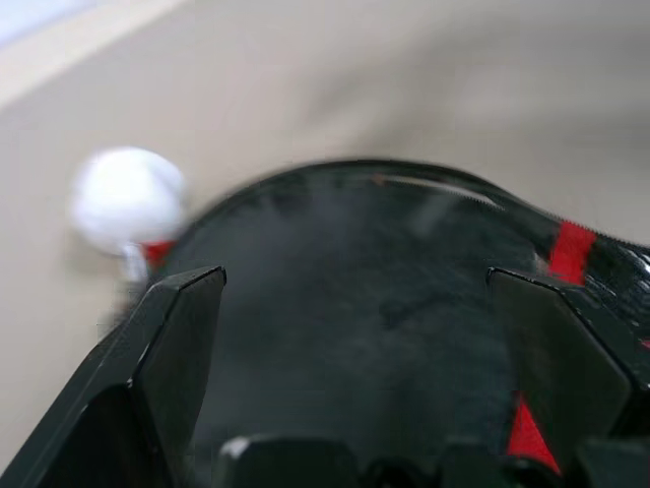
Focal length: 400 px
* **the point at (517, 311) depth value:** 9.0cm.
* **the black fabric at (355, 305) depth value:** 18.0cm.
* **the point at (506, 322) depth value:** 9.7cm.
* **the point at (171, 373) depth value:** 6.6cm.
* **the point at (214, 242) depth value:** 21.2cm.
